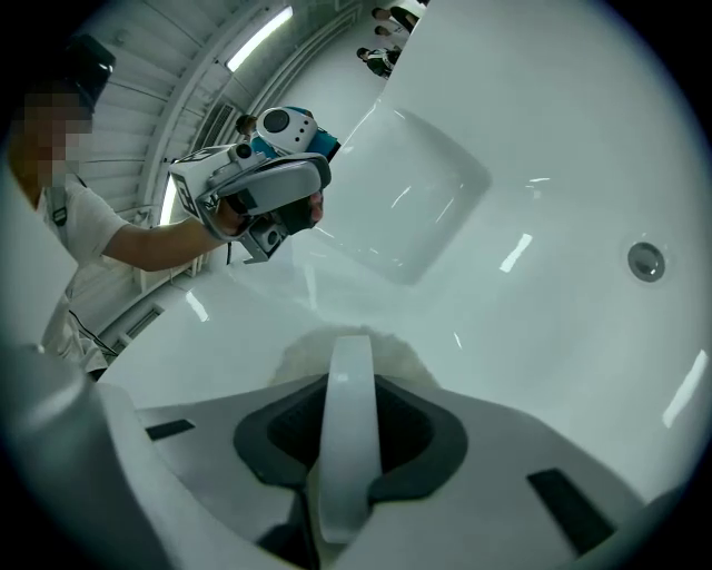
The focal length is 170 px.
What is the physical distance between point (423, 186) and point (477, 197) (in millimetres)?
182

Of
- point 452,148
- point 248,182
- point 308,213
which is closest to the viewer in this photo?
point 248,182

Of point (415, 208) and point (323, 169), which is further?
point (415, 208)

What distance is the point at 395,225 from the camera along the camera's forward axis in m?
0.55

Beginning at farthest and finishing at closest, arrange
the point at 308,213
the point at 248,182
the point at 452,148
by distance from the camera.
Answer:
1. the point at 452,148
2. the point at 308,213
3. the point at 248,182

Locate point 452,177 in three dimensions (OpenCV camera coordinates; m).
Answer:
(0.322, -0.375, 0.462)

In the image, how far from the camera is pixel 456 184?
46.1 centimetres

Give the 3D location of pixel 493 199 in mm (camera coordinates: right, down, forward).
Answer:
(406, -265, 384)

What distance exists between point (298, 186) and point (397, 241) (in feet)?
1.59

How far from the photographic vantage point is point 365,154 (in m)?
0.51

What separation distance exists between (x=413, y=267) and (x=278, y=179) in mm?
500

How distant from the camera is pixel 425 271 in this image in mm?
525

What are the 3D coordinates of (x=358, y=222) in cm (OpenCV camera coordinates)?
(0.9, -23.8, 57.4)

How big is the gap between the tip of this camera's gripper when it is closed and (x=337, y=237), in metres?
0.55

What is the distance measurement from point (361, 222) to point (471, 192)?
38.7cm

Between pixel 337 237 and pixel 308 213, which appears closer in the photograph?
pixel 308 213

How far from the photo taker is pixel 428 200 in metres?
0.50

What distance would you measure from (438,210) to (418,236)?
11.1cm

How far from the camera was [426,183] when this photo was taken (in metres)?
0.49

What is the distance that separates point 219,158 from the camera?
128mm

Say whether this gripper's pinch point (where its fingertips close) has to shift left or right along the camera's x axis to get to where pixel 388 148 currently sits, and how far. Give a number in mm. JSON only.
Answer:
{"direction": "right", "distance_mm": 122}

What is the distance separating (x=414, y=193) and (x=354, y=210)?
0.22m

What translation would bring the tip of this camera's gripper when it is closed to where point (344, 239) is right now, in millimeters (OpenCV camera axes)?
(-36, -230, 484)

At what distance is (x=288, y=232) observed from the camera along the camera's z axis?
220 millimetres

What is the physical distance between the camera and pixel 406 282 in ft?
1.82
